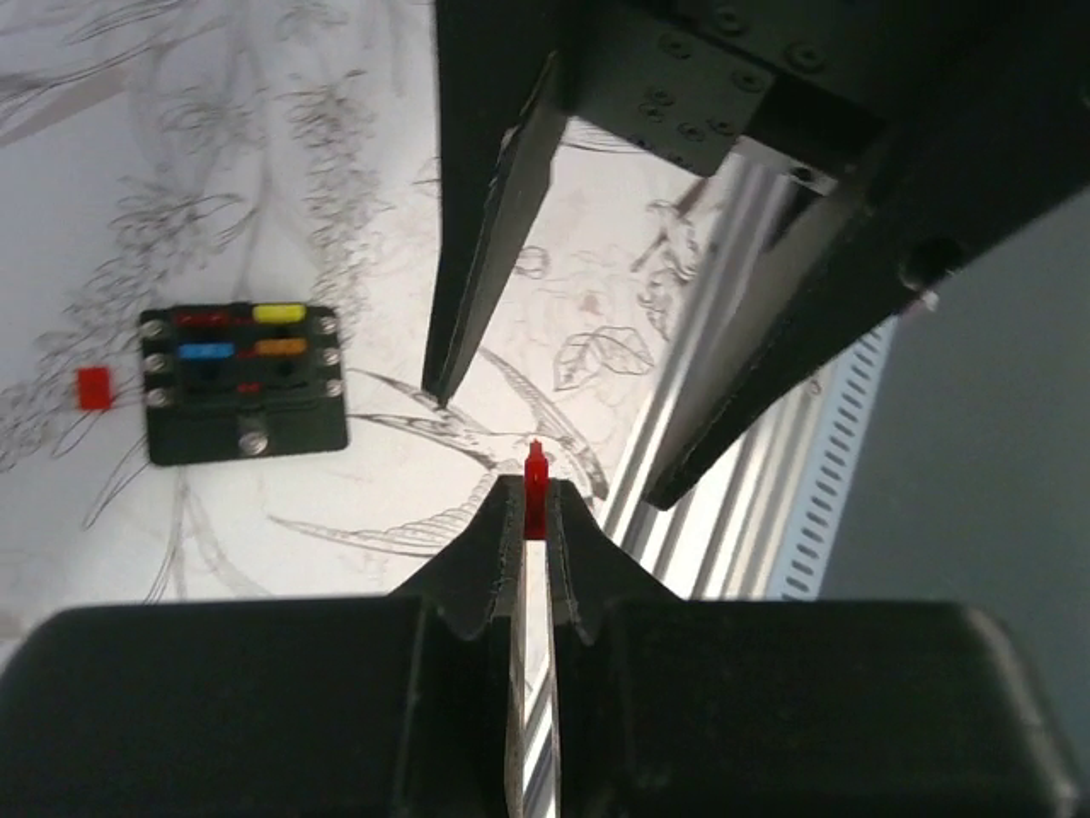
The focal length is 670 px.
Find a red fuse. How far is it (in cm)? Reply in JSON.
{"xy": [92, 379], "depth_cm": 28.5}
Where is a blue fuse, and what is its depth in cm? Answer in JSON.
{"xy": [191, 350], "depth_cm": 27.6}
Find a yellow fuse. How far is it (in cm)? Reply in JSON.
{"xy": [266, 314], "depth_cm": 29.0}
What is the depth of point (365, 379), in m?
0.332
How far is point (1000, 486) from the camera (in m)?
0.504
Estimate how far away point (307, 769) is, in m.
0.029
